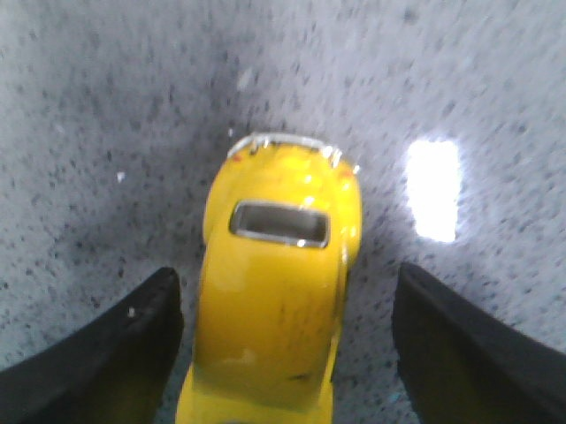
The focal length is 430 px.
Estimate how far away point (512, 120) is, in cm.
13.3
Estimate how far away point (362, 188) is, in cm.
13.8
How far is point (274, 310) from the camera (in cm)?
10.2
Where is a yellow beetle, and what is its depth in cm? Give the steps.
Position in the image: (281, 230)
Edges: (201, 274), (344, 294)
Apparent size = √((344 - 201)² + (294 - 274)²) = 144 px
True size ≈ 3.6 cm
Distance from the camera = focal length × true size / apparent size = 430 × 3.6 / 144 = 10.8 cm
